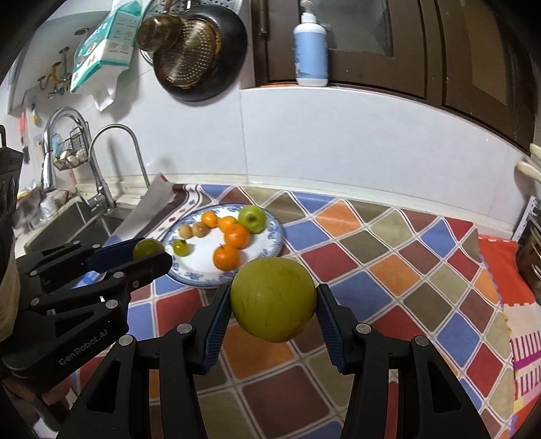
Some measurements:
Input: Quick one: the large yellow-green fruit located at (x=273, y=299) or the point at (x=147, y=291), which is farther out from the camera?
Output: point at (x=147, y=291)
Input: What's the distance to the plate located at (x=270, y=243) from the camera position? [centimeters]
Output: 33.2
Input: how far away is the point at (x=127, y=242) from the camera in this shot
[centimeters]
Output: 14.0
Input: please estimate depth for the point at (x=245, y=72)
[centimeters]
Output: 32.1
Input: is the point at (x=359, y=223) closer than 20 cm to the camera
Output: Nope.
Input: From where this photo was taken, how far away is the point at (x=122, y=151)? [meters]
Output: 0.500
